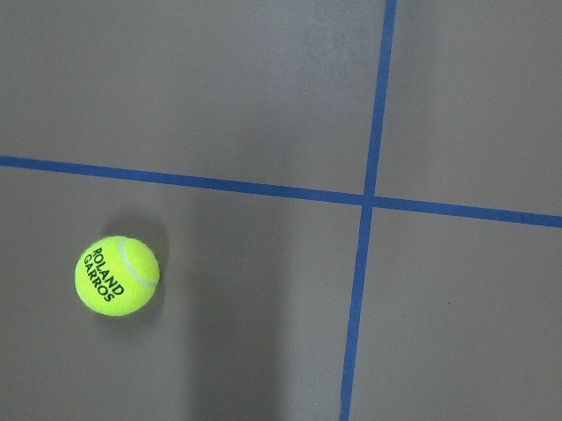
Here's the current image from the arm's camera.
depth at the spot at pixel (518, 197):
14.5 inches
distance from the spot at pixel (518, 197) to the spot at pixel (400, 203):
4.2 inches
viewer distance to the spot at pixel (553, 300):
14.3 inches
